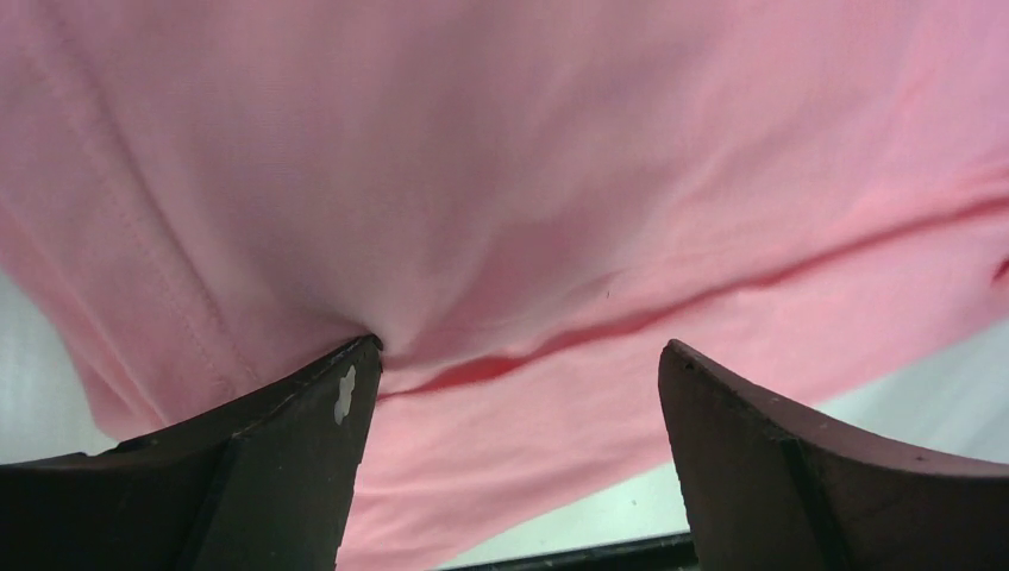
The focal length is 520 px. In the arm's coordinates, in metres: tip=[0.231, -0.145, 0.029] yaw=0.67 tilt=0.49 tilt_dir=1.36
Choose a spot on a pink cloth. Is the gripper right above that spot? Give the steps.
Pink cloth: pixel (527, 184)
Spot straight below the gripper: (495, 324)
Gap right in the picture: about 0.011 m
Gap up in the picture: about 0.043 m
Picture right, in the arm's axes = (cos(yaw), sin(yaw)) = (cos(0.67), sin(0.67)) = (0.784, 0.621)
Picture up, in the arm's axes = (-sin(yaw), cos(yaw)) = (-0.621, 0.784)
Move = gap right * picture right + gap up * picture up = 0.011 * (0.784, 0.621) + 0.043 * (-0.621, 0.784) = (-0.018, 0.041) m
New position = tip + move = (0.231, -0.145) + (-0.018, 0.041) = (0.213, -0.104) m
Length of the move = sqrt((-0.018)^2 + 0.041^2) = 0.045 m
Lined up (within 0.02 m)? 0.045 >= 0.02, so no
